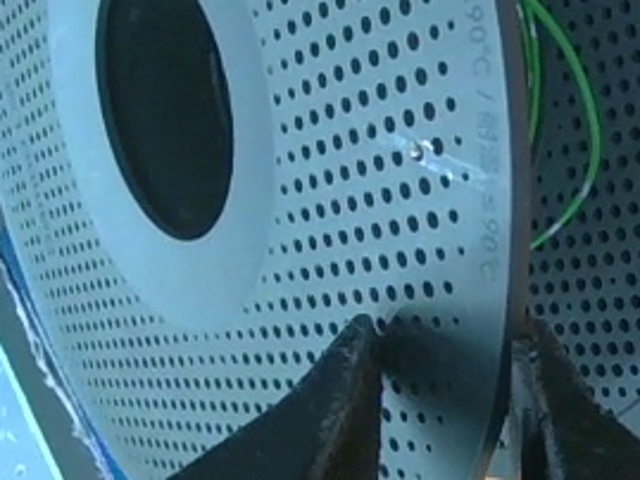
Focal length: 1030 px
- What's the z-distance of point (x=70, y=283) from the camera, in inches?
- Estimated at 9.7 inches.
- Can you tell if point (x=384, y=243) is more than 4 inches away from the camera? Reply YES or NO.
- YES
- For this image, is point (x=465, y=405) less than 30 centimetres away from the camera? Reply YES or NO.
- YES
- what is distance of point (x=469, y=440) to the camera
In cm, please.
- 9.6 centimetres or so.
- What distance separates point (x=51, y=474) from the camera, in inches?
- That's 20.6 inches.
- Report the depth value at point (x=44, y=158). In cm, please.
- Approximately 24.1 centimetres.
